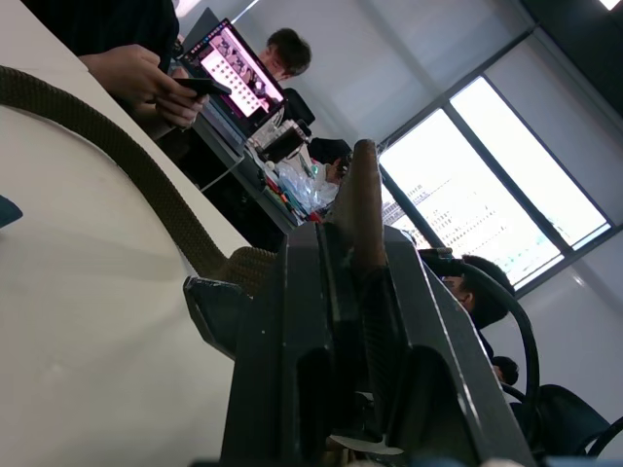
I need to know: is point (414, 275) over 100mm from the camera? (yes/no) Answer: no
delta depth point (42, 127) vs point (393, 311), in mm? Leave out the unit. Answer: 215
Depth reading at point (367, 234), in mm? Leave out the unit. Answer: 67
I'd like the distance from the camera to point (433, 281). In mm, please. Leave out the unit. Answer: 70
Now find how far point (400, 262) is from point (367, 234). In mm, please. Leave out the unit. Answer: 8
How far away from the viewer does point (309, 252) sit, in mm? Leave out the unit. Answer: 73
